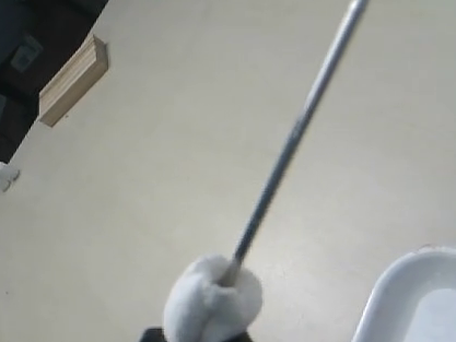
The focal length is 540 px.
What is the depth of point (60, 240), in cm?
52.3
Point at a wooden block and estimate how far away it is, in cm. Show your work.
Position in the image: (73, 80)
Edge pixels: (39, 121), (105, 44)
Size in pixels = sqrt((105 - 39)**2 + (121 - 44)**2) = 101 px
Real size ~ 12.0 cm
Distance = focal length * real size / size in pixels = 540 * 12.0 / 101 = 64.2 cm
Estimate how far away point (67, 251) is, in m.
0.506
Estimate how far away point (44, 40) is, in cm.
152.4
